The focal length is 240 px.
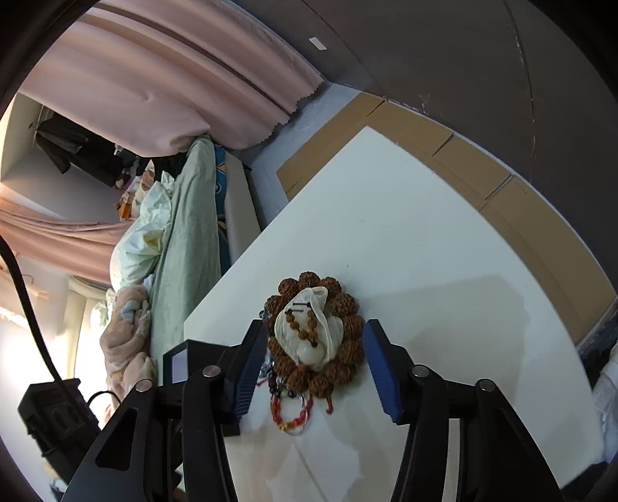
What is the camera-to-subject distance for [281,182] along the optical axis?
117.2 centimetres

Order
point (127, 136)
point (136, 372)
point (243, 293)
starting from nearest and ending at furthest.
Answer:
1. point (243, 293)
2. point (136, 372)
3. point (127, 136)

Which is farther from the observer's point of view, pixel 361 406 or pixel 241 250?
pixel 241 250

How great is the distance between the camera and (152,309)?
22.86 inches

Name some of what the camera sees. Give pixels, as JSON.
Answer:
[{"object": "brown bracelet", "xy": [315, 332]}]

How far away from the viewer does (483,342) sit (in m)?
0.105

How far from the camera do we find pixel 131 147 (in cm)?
94.8

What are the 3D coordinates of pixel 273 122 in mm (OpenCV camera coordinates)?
(-252, -928, 1330)

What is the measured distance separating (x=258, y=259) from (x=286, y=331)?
0.139 m

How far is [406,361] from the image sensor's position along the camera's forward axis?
0.266 ft

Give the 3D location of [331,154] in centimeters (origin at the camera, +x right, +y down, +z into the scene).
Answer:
(8.5, -49.7, 97.8)

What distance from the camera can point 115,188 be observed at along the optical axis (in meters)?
1.772

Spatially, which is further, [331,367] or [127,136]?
[127,136]

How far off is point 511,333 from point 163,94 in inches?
65.17

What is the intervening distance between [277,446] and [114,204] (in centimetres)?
251.5

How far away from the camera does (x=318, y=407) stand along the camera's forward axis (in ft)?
0.549

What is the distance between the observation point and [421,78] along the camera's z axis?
48.3 cm

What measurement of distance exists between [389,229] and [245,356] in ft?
0.451
